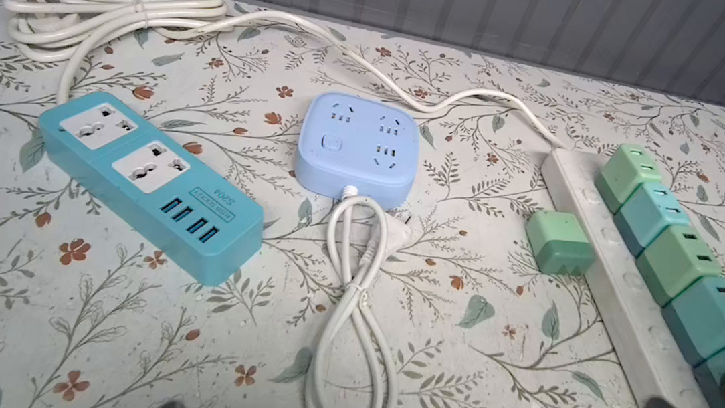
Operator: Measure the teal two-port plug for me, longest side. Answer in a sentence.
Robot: It comes to about 16.4 cm.
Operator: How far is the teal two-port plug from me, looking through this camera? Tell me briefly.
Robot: Roughly 28.2 cm.
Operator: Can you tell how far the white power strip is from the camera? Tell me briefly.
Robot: Roughly 30.7 cm.
